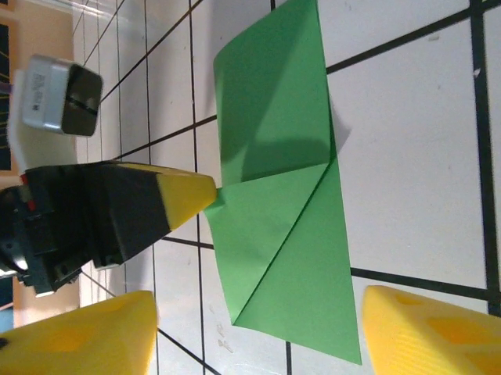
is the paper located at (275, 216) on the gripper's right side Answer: Yep.
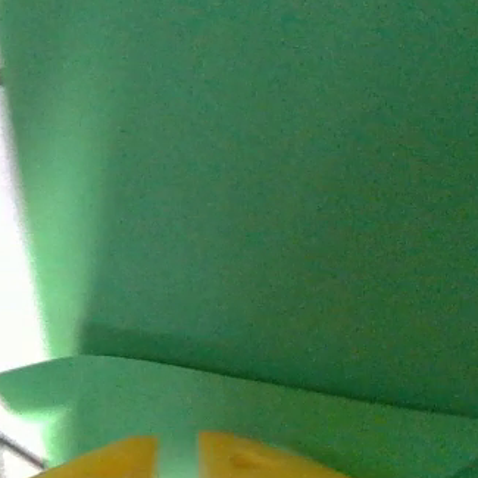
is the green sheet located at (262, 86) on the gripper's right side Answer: Yep.
